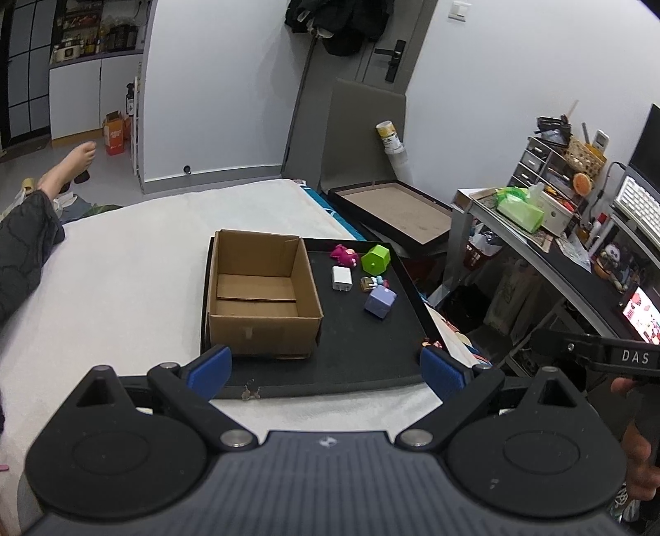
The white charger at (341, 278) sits 60.4 centimetres from the camera.
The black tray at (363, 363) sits 49.2 centimetres from the camera.
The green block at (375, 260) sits 64.4 centimetres from the camera.
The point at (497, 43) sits 70.7 centimetres from the camera.
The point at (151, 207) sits 66.9 centimetres from the camera.
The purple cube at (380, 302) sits 55.2 centimetres from the camera.
